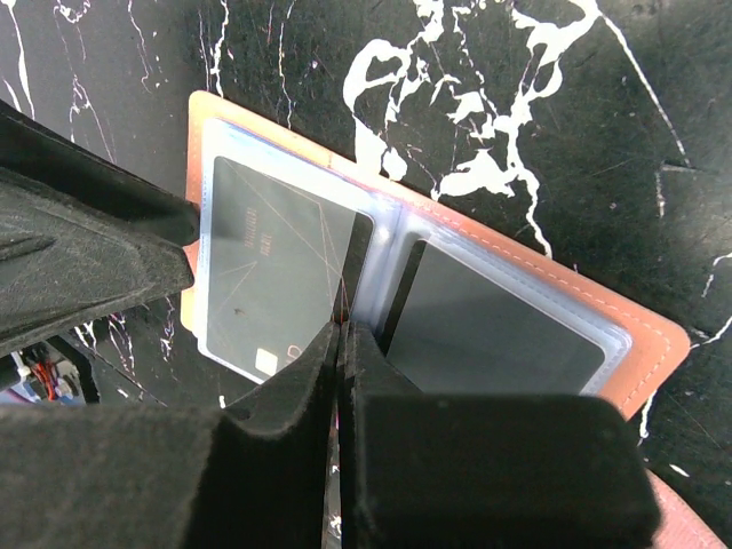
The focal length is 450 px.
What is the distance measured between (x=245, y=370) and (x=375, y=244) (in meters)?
0.09

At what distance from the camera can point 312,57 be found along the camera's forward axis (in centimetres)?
12.4

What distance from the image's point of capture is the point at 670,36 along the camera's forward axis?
8.2 cm

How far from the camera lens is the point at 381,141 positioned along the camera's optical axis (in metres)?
0.12

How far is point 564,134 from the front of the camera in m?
0.10

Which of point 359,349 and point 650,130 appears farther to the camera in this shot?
point 359,349

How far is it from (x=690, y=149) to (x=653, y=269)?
0.085 feet

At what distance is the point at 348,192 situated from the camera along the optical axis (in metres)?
0.13

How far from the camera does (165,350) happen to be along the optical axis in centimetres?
24.0

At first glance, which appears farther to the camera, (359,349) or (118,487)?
(359,349)

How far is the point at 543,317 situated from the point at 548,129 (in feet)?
0.14

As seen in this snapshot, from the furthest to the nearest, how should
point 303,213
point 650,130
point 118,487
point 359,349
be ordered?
point 303,213 → point 359,349 → point 650,130 → point 118,487

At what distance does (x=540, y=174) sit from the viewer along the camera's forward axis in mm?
103

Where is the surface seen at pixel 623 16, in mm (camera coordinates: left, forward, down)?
(-49, 84, -50)

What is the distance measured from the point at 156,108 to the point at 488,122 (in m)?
0.13

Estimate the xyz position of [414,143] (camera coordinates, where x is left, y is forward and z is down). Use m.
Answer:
(-0.012, 0.117, -0.035)

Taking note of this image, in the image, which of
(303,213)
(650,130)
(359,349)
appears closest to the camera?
(650,130)

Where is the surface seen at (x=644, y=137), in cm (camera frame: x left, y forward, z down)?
(-5.6, 9.0, -2.8)

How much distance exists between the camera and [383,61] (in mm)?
113

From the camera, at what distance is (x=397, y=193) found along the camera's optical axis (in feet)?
0.41

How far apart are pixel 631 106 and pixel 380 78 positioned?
5.9 centimetres

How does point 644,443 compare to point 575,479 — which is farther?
point 644,443
